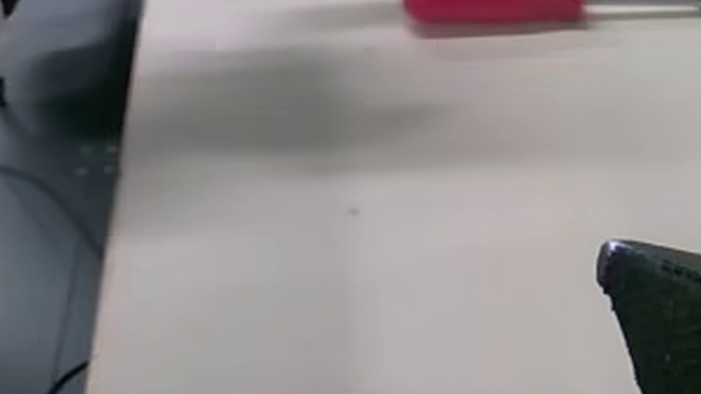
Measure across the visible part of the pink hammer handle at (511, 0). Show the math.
Actual size ≈ 8.5 cm
Edge pixels: (405, 0), (583, 0)
Size in the image = 583 − 405 = 178 px
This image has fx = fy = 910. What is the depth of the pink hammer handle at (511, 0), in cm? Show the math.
Distance = focal length × actual size ÷ size in the image = 910 × 8.5 ÷ 178 = 43.5 cm
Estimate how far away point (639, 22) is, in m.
0.441
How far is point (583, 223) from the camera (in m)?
0.366
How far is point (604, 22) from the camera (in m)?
0.444
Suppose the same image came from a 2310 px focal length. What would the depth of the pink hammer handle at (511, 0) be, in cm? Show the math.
Distance = focal length × actual size ÷ size in the image = 2310 × 8.5 ÷ 178 = 110.3 cm
